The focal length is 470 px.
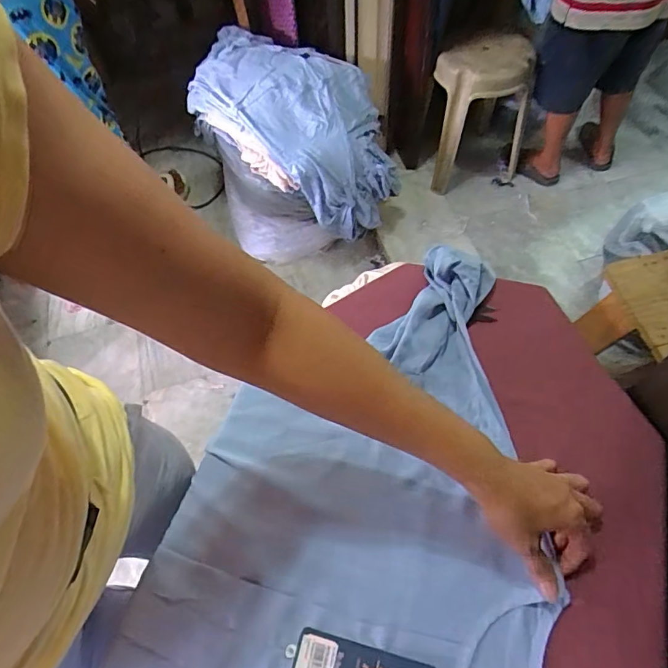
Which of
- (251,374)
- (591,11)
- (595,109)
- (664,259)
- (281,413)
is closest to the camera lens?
(251,374)

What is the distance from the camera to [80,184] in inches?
8.64

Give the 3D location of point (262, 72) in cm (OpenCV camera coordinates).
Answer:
(-21.5, -79.2, 143.8)

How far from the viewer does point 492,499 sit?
0.378 metres

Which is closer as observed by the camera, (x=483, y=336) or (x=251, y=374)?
(x=251, y=374)

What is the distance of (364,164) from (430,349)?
3.388ft

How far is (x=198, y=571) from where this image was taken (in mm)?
467

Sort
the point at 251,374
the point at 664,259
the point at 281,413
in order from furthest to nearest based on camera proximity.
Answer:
the point at 664,259 > the point at 281,413 > the point at 251,374

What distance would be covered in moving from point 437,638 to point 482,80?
1517 mm

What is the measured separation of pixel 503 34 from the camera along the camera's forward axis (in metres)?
1.513

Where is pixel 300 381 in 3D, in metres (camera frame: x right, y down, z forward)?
(-0.025, 0.035, 0.347)

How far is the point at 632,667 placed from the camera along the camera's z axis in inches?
15.26

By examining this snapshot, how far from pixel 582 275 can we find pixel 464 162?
610mm

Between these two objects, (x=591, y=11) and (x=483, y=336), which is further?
(x=591, y=11)

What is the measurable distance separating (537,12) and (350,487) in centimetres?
157.9

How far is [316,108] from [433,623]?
52.55 inches

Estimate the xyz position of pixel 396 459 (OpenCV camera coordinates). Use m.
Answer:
(0.067, 0.133, 0.505)

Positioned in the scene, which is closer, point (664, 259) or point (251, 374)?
point (251, 374)

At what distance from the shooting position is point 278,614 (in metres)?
0.436

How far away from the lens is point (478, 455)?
1.222 feet

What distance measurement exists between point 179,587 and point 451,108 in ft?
5.231

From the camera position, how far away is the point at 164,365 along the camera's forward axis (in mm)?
1684

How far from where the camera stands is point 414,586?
1.436ft
